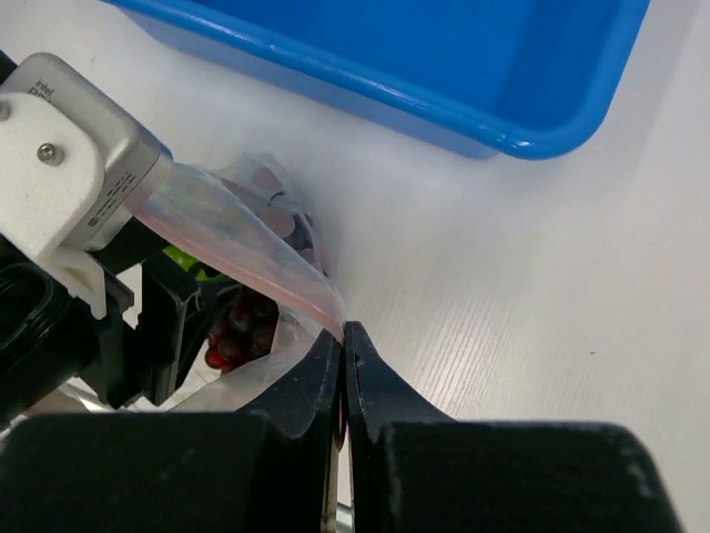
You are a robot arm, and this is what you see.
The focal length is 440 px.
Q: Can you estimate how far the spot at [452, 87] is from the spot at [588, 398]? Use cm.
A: 29.0 cm
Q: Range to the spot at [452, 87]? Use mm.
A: 378 mm
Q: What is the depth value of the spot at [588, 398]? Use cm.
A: 36.1 cm
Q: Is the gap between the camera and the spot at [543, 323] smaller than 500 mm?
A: yes
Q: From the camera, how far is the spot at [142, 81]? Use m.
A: 0.391 m
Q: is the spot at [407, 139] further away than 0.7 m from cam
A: no
